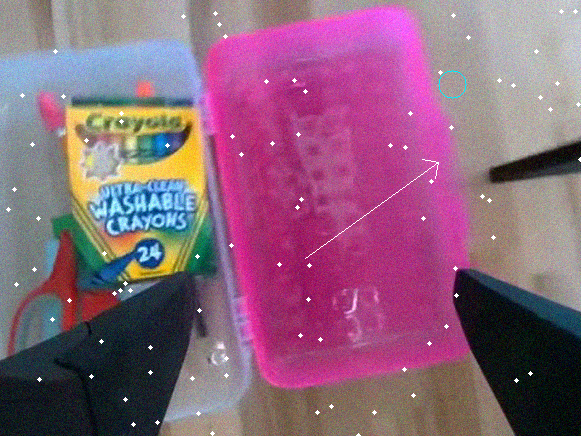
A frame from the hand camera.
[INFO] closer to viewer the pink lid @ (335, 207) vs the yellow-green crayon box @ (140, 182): the yellow-green crayon box
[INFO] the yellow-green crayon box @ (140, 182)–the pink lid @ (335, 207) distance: 12.8 centimetres
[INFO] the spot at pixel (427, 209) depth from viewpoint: 27.9 centimetres
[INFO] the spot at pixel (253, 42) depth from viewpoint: 24.5 centimetres
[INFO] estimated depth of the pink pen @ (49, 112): 24.6 centimetres
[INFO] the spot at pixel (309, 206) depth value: 26.8 centimetres
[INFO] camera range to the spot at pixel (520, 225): 29.1 centimetres
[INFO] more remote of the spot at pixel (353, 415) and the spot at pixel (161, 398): the spot at pixel (353, 415)
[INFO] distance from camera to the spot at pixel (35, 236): 24.3 centimetres
